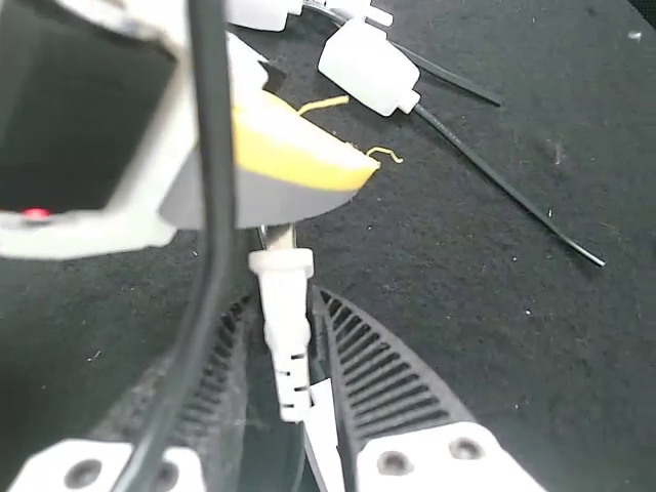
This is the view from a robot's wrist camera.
Give me the range from the camera to the point at 642,187. Answer in cm. Leave out the unit.
Answer:
29.0
Camera distance of the point at 25,110, in cm? Leave out the unit.
Answer:
6.4
depth from camera for the point at 111,377
Answer in cm. Leave out the unit.
Answer:
17.6
Which is farther from the spot the photo was taken from, the point at 542,226 or the point at 610,452?
Answer:
point at 542,226
Find the depth of the point at 247,158. Answer in cm. Leave out the unit.
Answer:
8.2
What's the camera's distance to the point at 542,478, in cm? Leave out the unit.
Answer:
19.6
Using depth, how far is the point at 610,452 from the point at 247,158, in cm? Leave out the unit.
Answer:
22.0
